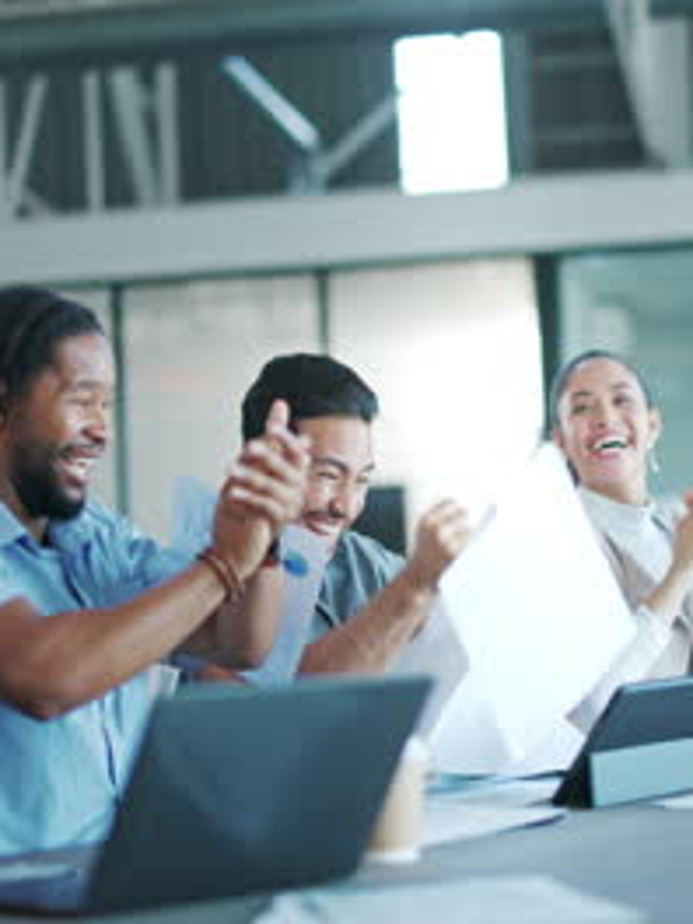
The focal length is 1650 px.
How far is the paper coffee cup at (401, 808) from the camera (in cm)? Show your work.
Opposite edges: (420, 740), (381, 862)
Real span ≈ 12.0 cm
Span in the image = √((420 - 381)² + (862 - 740)²) = 128 px
Distance = focal length · real span / span in the image = 1650 · 12.0 / 128 = 154.7 cm
